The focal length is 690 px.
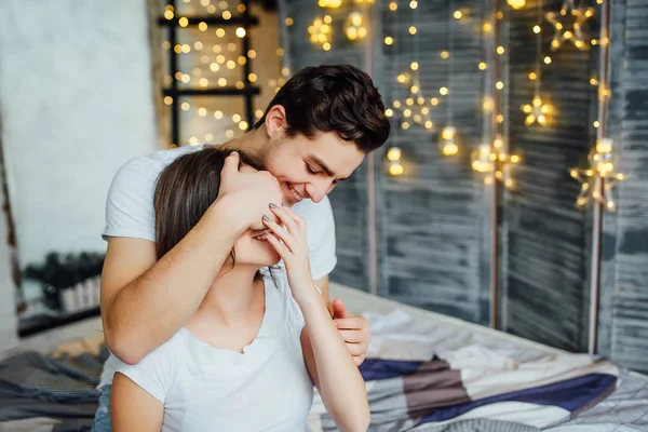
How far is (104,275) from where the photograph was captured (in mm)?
1402

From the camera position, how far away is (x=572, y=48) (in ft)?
8.20

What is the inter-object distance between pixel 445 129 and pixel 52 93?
2079 millimetres

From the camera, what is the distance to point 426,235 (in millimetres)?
3367

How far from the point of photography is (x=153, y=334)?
124 cm

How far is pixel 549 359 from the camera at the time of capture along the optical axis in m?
2.37

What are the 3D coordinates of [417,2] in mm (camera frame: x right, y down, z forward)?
(431, -984, 3191)

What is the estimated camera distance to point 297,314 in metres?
1.54

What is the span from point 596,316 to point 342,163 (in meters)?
1.45

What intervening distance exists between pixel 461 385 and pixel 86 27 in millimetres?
2802

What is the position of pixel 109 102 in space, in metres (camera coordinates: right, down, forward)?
(-1.22, -0.65, 3.93)

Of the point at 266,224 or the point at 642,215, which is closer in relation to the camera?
the point at 266,224

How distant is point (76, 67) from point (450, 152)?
6.80 ft

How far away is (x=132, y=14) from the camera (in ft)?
12.9

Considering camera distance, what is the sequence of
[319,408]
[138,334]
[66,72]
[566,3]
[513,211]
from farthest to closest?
[66,72], [513,211], [566,3], [319,408], [138,334]

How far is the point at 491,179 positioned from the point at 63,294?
2265 mm

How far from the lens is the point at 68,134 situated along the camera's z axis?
148 inches

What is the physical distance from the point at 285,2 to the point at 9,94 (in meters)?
1.52

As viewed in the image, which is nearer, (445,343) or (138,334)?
(138,334)

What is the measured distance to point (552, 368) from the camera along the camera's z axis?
7.47 ft

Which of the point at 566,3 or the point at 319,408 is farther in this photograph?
the point at 566,3

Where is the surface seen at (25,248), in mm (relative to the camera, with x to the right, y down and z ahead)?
(-1590, 175, 3684)

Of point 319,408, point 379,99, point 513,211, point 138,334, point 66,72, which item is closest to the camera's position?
point 138,334
